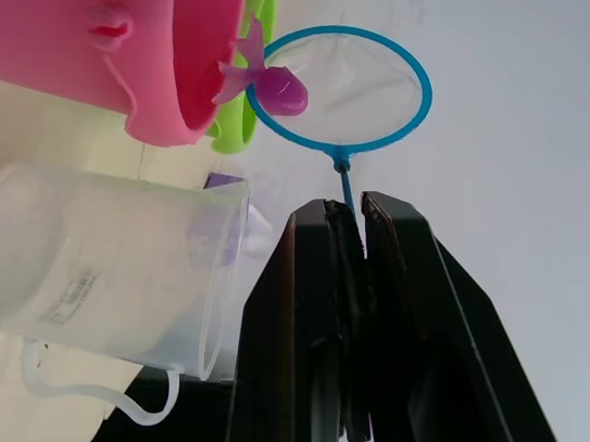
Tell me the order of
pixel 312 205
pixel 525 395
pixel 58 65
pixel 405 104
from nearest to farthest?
1. pixel 525 395
2. pixel 312 205
3. pixel 58 65
4. pixel 405 104

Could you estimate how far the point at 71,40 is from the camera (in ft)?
0.357

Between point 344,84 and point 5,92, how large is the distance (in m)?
0.138

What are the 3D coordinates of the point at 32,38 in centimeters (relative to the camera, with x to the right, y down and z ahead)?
(-7.1, -4.9, 11.2)

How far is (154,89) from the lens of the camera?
0.404 ft

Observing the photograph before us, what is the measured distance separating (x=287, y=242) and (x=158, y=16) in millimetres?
71

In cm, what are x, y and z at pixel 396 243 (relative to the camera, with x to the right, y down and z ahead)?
(1.6, 0.4, 6.8)

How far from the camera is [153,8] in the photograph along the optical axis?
4.01 inches

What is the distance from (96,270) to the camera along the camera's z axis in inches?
6.91

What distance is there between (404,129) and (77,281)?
14.7 centimetres

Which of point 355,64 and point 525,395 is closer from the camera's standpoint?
point 525,395

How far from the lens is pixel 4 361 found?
21.8 cm

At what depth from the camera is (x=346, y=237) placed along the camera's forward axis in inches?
3.09

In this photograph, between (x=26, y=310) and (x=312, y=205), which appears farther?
(x=26, y=310)

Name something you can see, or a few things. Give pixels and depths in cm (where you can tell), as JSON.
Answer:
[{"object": "blue-rimmed round net", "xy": [341, 90]}, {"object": "magenta plastic fish", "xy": [278, 90], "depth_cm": 15.7}]

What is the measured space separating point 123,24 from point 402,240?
8.6 centimetres

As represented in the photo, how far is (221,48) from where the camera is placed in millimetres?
182

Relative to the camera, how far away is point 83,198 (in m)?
0.186
